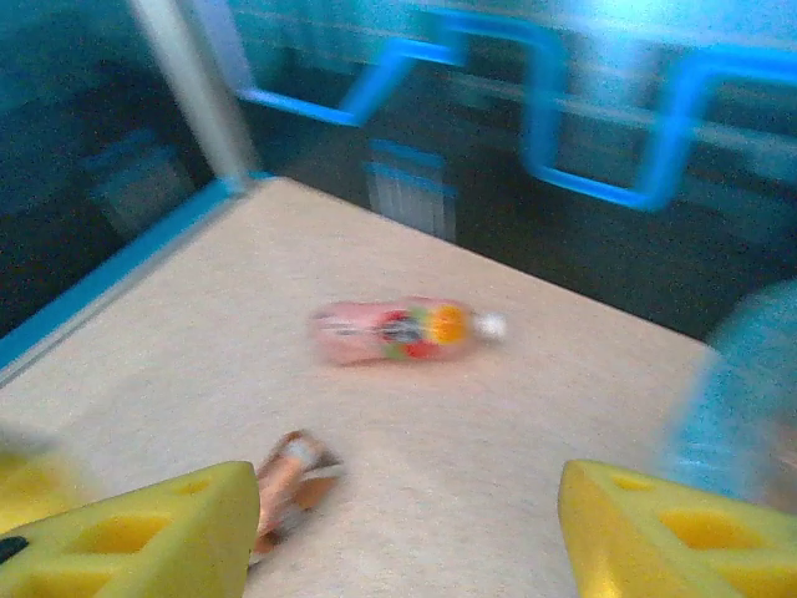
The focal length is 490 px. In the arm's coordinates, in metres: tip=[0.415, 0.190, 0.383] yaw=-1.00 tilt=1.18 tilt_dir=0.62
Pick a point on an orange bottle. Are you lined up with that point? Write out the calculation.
Orange bottle: pixel (414, 327)
Going straight down, the gripper lands: below the image
Offset right in the image ~ -0.026 m
Offset up in the image ~ 0.287 m
Image right, in the arm's axes = (cos(yaw), sin(yaw)) = (cos(-1.00), sin(-1.00)) = (0.540, -0.841)
Image up, in the arm's axes = (-sin(yaw), cos(yaw)) = (0.841, 0.540)
Move = offset right * image right + offset up * image up = -0.026 * (0.540, -0.841) + 0.287 * (0.841, 0.540) = (0.227, 0.177) m
Target = tip + move = (0.415, 0.190) + (0.227, 0.177) = (0.642, 0.367) m
Distance to move = sqrt(0.227**2 + 0.177**2) = 0.288 m
Lined up (within 0.02 m)? 0.288 >= 0.02, so no
